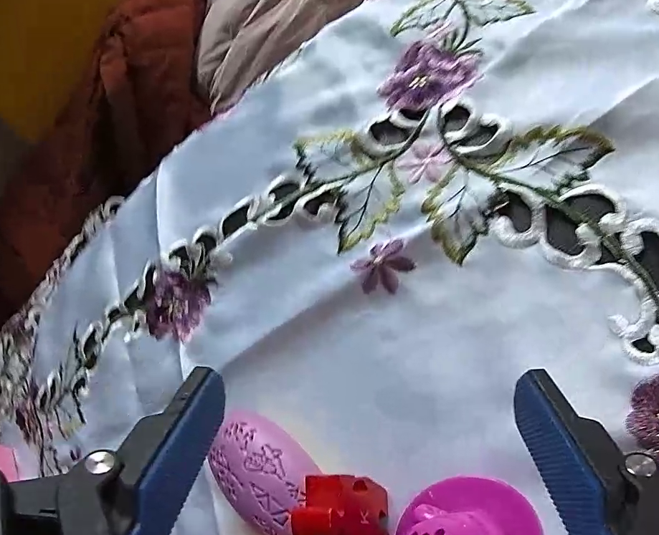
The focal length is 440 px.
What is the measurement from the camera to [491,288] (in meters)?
0.17

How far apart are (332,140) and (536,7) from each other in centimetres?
15.8

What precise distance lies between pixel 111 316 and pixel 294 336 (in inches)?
6.87

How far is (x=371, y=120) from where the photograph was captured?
0.812 ft

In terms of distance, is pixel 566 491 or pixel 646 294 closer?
pixel 566 491

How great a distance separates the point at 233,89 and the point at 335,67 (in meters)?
0.19

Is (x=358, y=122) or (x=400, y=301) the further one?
(x=358, y=122)

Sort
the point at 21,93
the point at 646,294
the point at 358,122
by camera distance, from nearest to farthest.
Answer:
the point at 646,294 → the point at 358,122 → the point at 21,93

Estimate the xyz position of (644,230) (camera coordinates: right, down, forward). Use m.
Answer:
(0.126, -0.014, 0.144)

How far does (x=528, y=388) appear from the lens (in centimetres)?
10.4

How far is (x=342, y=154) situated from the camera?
0.25 metres

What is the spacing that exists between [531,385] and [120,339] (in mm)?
276

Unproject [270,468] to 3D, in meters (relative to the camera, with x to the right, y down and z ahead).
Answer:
(-0.025, 0.082, 0.165)

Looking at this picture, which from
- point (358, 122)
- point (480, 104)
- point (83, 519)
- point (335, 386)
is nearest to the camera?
point (83, 519)

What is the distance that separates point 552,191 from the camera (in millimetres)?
173

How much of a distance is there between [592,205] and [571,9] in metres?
0.14

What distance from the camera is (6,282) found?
0.61 metres

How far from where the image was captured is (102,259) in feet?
1.14

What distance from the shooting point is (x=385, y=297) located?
7.76 inches

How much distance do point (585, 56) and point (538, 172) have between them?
0.08 metres

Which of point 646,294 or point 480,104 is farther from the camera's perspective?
point 480,104

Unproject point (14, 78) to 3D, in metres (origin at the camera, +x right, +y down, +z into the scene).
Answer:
(-0.632, -0.360, 0.646)

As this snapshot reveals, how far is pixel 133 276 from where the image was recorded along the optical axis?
309 millimetres
